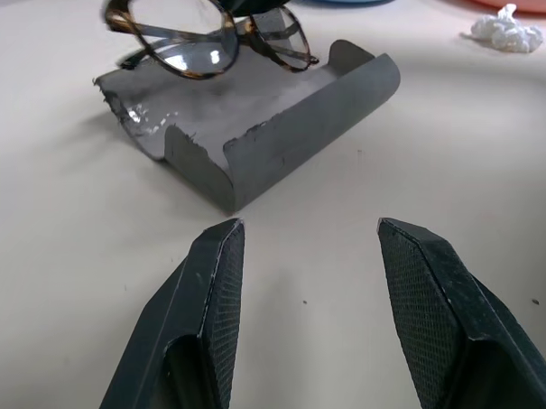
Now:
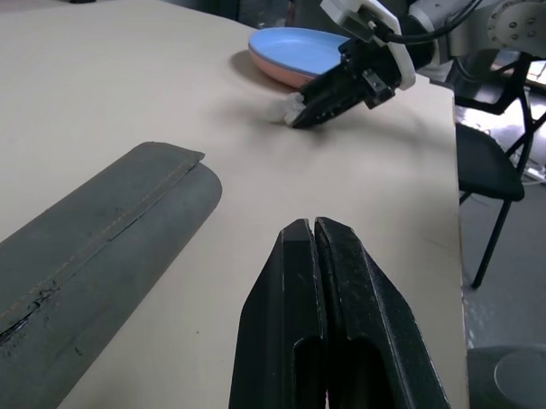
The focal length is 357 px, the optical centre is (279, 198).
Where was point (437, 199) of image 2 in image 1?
out of view
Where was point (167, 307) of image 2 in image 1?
[399, 167]
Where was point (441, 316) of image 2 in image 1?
out of view
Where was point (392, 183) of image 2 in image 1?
out of view
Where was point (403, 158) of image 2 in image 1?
out of view
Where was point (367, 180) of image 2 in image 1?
out of view
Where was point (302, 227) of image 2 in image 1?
on the gripper
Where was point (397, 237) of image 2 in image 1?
out of view
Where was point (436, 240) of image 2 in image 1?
out of view
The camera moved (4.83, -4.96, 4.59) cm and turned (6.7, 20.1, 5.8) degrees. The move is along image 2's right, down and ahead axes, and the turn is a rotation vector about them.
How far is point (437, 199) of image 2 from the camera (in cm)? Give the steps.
Same point in image 1: out of view, so can't triangulate
Depth by eye ≈ 28.9 cm
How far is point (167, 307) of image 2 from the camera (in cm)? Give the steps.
Same point in image 1: (399, 167)
Lens distortion: small
Without the rotation = (399, 167) rotated by (-6.7, -20.1, -5.8) degrees = (268, 205)
Shift in y = 205 - 307 = -102 px
Pixels from centre = 205 - 198 = 7 px
Depth = (focal length * move down - pixels from centre * move ahead) / shift = (357 * (-4.96) - 7 * 4.59) / (-102) = (-1770.72 - 32.13) / (-102) = -1802.85 / (-102) = 17.7 cm
